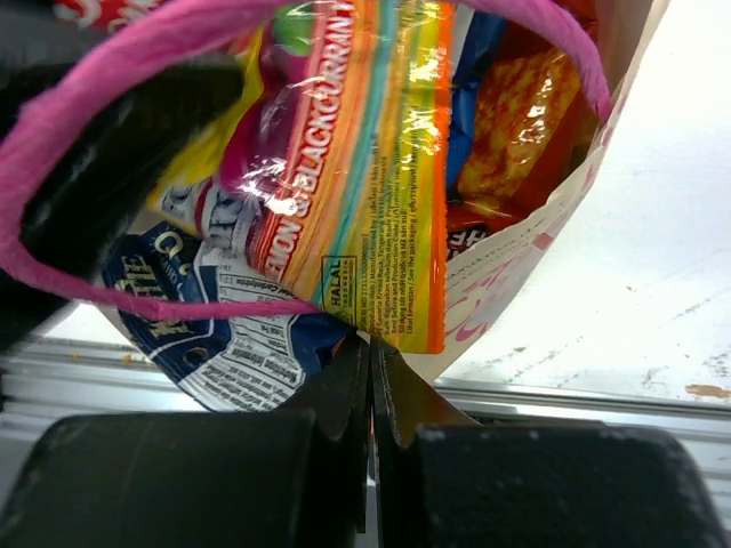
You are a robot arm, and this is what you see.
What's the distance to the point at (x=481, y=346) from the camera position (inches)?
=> It's roughly 14.8 in from the lens.
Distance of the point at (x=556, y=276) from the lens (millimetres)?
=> Around 358 mm.
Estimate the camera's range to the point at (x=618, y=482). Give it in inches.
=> That's 1.2 in.
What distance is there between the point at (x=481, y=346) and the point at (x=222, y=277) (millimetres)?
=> It comes to 281 mm.
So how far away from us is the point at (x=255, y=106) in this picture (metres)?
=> Looks like 0.106 m.
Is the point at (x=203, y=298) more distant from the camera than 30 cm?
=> no
